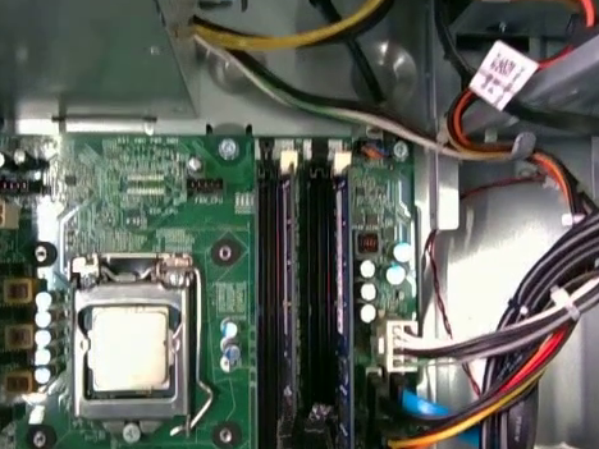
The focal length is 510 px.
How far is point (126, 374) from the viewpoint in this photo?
197 millimetres

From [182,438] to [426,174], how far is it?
0.501ft

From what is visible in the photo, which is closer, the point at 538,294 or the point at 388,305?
the point at 538,294

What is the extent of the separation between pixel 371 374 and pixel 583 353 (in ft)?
0.367

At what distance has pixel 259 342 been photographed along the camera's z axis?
0.205 meters

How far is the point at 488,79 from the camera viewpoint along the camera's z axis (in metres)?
0.155

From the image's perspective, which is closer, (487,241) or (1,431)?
(1,431)

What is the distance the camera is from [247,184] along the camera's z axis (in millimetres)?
212

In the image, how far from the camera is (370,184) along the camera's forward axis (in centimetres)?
21.8

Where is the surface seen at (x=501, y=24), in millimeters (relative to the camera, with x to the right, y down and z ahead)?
(86, -85, 222)

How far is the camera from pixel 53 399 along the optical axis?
0.647 feet

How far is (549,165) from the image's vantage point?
0.195 metres

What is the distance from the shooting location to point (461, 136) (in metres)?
0.199

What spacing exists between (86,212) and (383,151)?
0.414 feet

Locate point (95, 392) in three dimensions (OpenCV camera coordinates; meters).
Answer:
(-0.081, 0.067, 0.195)

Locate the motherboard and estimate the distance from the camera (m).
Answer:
(135, 193), 0.207 m

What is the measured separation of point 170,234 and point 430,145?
0.112 metres
